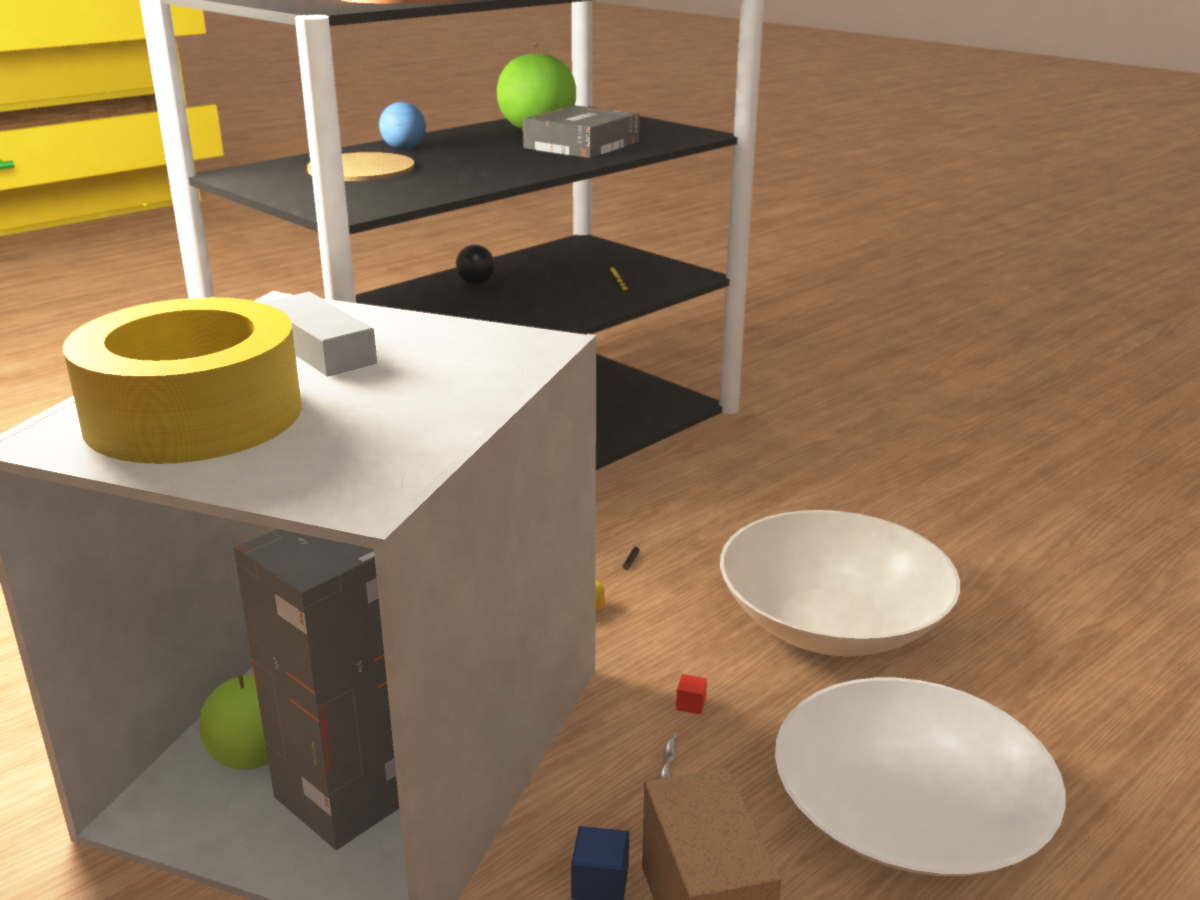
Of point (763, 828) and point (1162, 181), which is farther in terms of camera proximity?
point (1162, 181)

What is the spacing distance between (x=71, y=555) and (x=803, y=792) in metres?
0.464

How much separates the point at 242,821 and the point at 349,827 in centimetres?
7.4

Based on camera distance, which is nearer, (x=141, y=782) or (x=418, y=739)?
(x=418, y=739)

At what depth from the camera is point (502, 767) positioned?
0.709 meters

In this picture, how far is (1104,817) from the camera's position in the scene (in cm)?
73.4

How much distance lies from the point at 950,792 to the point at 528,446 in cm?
35.8

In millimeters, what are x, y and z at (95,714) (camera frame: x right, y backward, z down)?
(-308, -707, 162)

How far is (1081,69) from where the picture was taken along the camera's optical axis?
3.489 m

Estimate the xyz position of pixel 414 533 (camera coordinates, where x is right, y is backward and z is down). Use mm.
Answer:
(-87, -545, 39)

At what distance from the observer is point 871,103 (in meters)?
2.971

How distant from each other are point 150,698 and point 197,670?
0.153 feet

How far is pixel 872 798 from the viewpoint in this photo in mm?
743

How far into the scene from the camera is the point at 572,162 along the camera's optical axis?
1.043 m

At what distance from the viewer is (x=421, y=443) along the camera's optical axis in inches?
23.84

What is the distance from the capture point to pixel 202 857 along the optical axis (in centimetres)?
69.4

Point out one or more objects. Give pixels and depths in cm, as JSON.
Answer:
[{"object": "box", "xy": [581, 131], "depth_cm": 105.1}]
